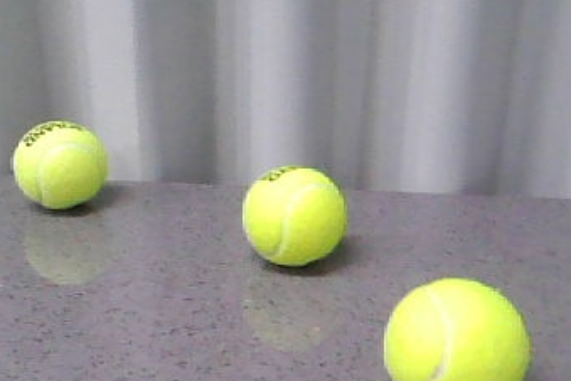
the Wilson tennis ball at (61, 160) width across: 6.7 centimetres.
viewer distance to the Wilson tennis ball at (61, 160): 60.5 centimetres.
